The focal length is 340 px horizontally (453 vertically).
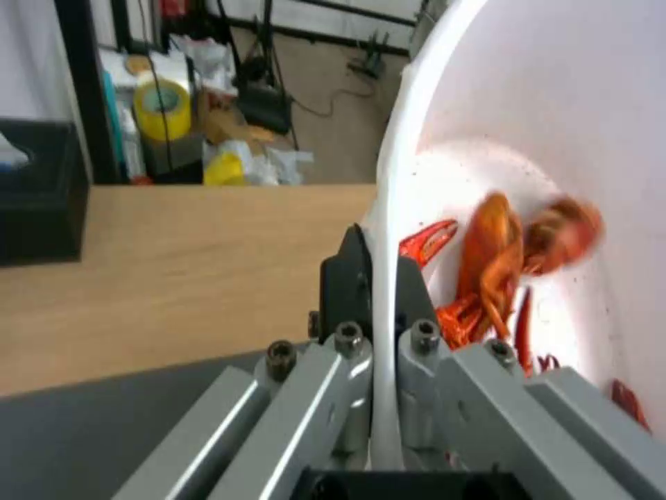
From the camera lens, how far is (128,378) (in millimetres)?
425

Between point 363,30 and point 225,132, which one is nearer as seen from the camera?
point 225,132

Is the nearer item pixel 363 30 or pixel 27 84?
pixel 27 84

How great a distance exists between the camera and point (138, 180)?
33.02 inches

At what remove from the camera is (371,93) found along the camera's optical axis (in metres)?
2.700

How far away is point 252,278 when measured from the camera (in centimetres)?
55.0

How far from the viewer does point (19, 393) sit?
1.265 feet

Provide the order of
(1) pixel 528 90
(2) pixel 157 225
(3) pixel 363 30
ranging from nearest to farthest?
(1) pixel 528 90, (2) pixel 157 225, (3) pixel 363 30

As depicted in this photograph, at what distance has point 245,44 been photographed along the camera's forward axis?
2.467 meters

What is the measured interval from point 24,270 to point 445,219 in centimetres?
55.2

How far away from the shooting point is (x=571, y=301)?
0.702 feet

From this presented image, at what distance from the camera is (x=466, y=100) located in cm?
18.5

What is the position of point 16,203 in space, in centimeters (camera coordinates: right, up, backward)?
(-38.1, 4.3, -40.2)

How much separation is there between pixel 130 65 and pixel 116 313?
29.04 inches

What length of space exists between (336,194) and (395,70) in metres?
2.644

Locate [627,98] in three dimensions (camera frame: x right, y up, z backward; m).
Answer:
(0.162, 0.063, -0.182)

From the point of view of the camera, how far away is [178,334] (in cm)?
47.0

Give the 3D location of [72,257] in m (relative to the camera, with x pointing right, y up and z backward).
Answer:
(-0.368, -0.006, -0.472)

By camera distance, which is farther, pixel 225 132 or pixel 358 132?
pixel 358 132

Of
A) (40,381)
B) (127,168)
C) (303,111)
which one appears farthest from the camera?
(303,111)

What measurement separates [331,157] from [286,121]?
0.338 meters

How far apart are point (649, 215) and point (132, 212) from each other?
24.65 inches

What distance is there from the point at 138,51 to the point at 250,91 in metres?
0.881
